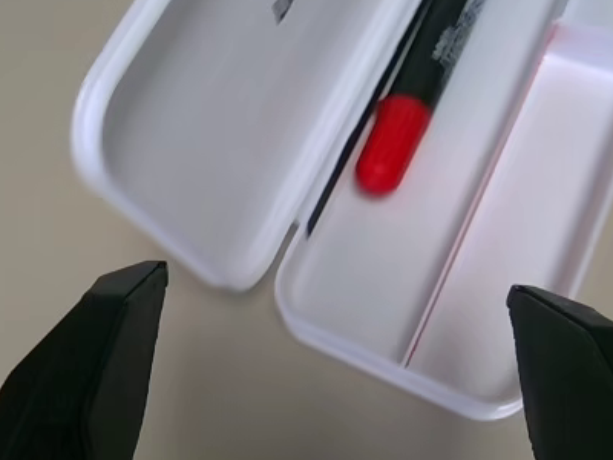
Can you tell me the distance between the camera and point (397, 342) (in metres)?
0.191

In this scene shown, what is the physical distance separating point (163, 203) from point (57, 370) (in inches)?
2.94

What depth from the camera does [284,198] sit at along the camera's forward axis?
20.1 cm

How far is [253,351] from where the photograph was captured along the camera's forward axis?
0.655 ft

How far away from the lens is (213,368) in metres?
0.200

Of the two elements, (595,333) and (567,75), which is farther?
(567,75)

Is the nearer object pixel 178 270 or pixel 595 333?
pixel 595 333

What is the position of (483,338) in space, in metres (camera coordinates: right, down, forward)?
(0.055, 0.034, 0.187)

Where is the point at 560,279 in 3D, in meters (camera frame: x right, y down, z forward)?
(0.080, 0.016, 0.190)

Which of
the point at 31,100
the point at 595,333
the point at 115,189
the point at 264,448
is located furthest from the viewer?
the point at 31,100

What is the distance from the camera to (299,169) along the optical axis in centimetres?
20.4

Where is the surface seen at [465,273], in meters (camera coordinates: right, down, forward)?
(0.051, 0.014, 0.196)

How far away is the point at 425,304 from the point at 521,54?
0.100 metres

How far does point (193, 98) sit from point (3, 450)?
0.103 m

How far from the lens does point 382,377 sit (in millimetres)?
188

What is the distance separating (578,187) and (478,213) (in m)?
0.033

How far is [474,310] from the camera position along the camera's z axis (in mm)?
191

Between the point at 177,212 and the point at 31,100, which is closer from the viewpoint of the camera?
the point at 177,212

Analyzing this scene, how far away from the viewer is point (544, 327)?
0.104 metres

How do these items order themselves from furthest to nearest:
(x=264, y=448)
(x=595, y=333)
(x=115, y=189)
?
(x=264, y=448) > (x=115, y=189) > (x=595, y=333)

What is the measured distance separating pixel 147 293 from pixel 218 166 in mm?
68

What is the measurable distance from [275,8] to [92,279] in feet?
0.380

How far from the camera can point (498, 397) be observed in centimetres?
17.8
